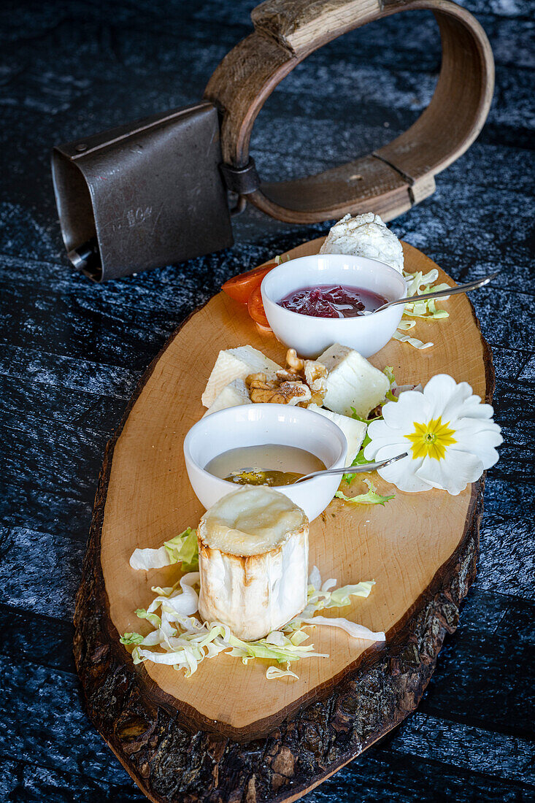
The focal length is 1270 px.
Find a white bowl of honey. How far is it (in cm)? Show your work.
Pixel: (264, 454)
Opposite edges: (184, 450), (344, 457)
Apparent span = √((344 − 184)² + (457 − 450)²) = 160 px
Real span ≈ 8.4 cm
Depth = focal length × real span / apparent span = 1270 × 8.4 / 160 = 66.7 cm
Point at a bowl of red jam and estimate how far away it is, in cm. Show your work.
Pixel: (333, 304)
Opposite edges: (263, 302), (401, 305)
Apparent span = √((401 − 263)² + (305 − 302)²) = 138 px
Real span ≈ 8.7 cm
Depth = focal length × real span / apparent span = 1270 × 8.7 / 138 = 80.1 cm
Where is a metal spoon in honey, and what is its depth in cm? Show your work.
Pixel: (352, 468)
Opposite edges: (293, 483), (406, 455)
Apparent span = √((406 − 293)² + (483 − 455)²) = 116 px
Real span ≈ 5.9 cm
Depth = focal length × real span / apparent span = 1270 × 5.9 / 116 = 64.6 cm
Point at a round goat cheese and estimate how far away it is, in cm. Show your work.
Pixel: (365, 240)
Opposite edges: (329, 231), (402, 250)
Apparent span = √((402 − 329)² + (250 − 231)²) = 75 px
Real span ≈ 5.0 cm
Depth = focal length × real span / apparent span = 1270 × 5.0 / 75 = 84.7 cm
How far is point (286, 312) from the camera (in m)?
0.77
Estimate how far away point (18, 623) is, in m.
0.78
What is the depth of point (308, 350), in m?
0.78
